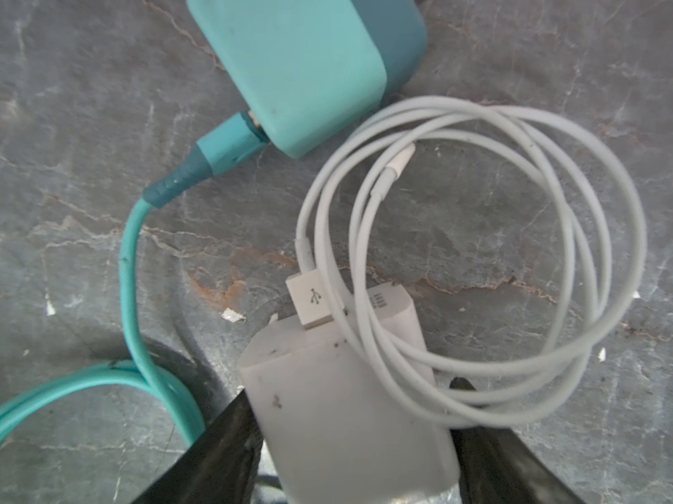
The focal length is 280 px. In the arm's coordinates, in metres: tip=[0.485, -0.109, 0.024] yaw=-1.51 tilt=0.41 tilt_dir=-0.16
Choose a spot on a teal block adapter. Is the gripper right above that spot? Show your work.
Teal block adapter: pixel (303, 70)
Spot straight below the gripper: (356, 385)
Gap right in the image: about -0.014 m
Gap up in the image: about 0.092 m
Image right, in the arm's axes = (cos(yaw), sin(yaw)) = (cos(-1.51), sin(-1.51)) = (0.061, -0.998)
Image up, in the arm's axes = (-sin(yaw), cos(yaw)) = (0.998, 0.061)
Move = gap right * image right + gap up * image up = -0.014 * (0.061, -0.998) + 0.092 * (0.998, 0.061) = (0.091, 0.020) m
Goal = tip + move = (0.485, -0.109) + (0.091, 0.020) = (0.576, -0.089) m
Length of the move = sqrt(0.091^2 + 0.020^2) = 0.093 m
Lined up (within 0.02 m)? 0.093 >= 0.02, so no
